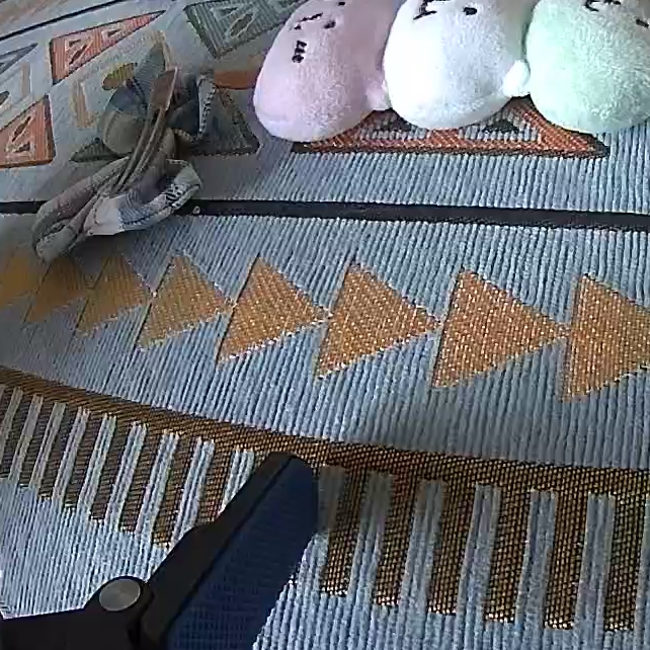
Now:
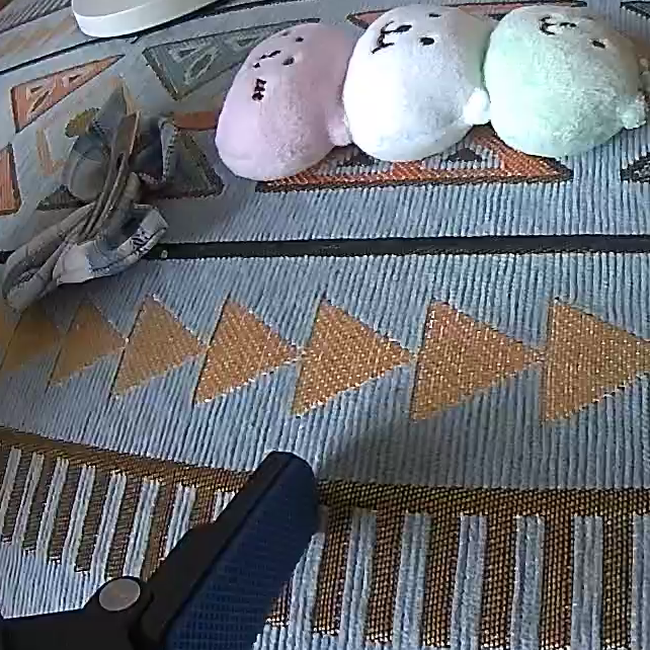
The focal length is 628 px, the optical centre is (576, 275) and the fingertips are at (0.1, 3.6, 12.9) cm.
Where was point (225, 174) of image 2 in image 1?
[260, 134]
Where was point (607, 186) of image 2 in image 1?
[643, 166]
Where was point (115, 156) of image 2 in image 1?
[152, 111]
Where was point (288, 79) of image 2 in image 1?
[328, 42]
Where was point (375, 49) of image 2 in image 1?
[417, 16]
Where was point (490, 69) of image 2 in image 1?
[532, 42]
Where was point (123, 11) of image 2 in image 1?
out of view
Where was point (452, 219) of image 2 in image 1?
[485, 189]
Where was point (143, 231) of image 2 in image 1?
[176, 186]
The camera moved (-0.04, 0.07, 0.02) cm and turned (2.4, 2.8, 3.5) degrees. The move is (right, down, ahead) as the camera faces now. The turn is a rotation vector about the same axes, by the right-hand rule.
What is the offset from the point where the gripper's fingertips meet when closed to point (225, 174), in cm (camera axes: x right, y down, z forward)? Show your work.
Same point in image 1: (260, 134)
Lens distortion: too large to triangulate
Estimated depth ≈ 16.1 cm
Right of the camera ≈ -10.3 cm
Down from the camera ≈ -2.9 cm
From the fingertips = (right, down, depth) − fingertips = (-10.3, -2.9, 16.1) − (0.1, 3.6, 12.9) = (-10.4, -6.5, 3.2) cm
Between the fingers? no
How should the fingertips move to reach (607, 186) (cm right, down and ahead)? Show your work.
Same point in image 1: (643, 166)
Lens distortion: small
Corrected for the turn = (643, 166) rotated by (-2.4, -2.8, -3.5) degrees = (606, 190)
Shift in y = 190 − 186 = 4 px, too small to triangulate
Estimated depth ≈ 15.5 cm
Right of the camera = (x − centre x) × depth / focal length = (607 − 576) × 15.5 / 628 = 0.8 cm
Down from the camera = (y − centre y) × depth / focal length = (186 − 275) × 15.5 / 628 = -2.2 cm
From the fingertips = (right, down, depth) − fingertips = (0.8, -2.2, 15.5) − (0.1, 3.6, 12.9) = (0.7, -5.8, 2.6) cm
Between the fingers? no
